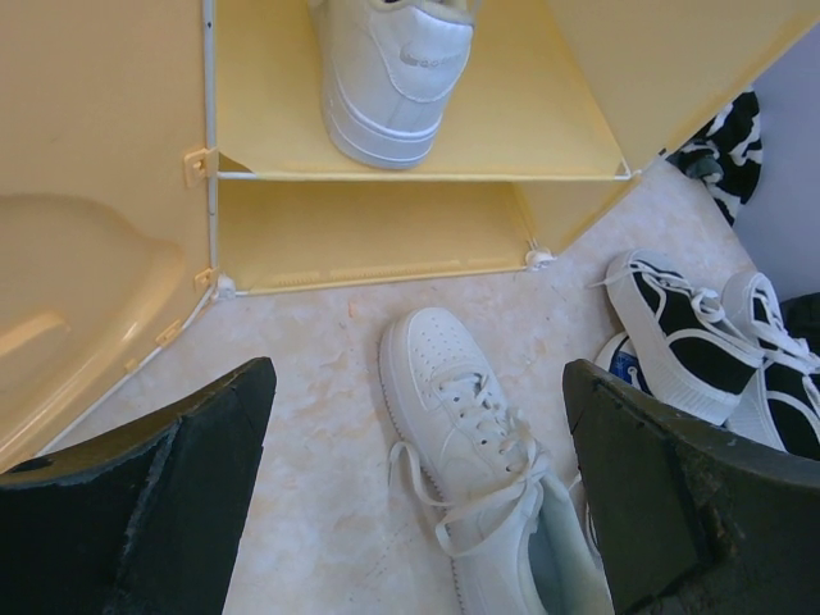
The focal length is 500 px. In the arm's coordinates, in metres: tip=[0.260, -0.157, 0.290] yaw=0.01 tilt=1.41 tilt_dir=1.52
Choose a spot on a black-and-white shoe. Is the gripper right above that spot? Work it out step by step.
Black-and-white shoe: at (698, 361)
Spot straight below the gripper: (303, 508)
Offset right in the picture: about 0.310 m
Offset up in the picture: about 0.120 m
Picture right, in the arm's axes = (cos(yaw), sin(yaw)) = (cos(0.01), sin(0.01)) = (1.000, 0.010)
Picture up, in the arm's axes = (-sin(yaw), cos(yaw)) = (-0.010, 1.000)
Move = offset right * picture right + offset up * picture up = 0.310 * (1.000, 0.010) + 0.120 * (-0.010, 1.000) = (0.309, 0.123) m
Target = tip + move = (0.260, -0.157) + (0.309, 0.123) = (0.569, -0.034) m
Distance to move = sqrt(0.309^2 + 0.123^2) = 0.333 m
Lined up (within 0.02 m)? 0.333 >= 0.02, so no
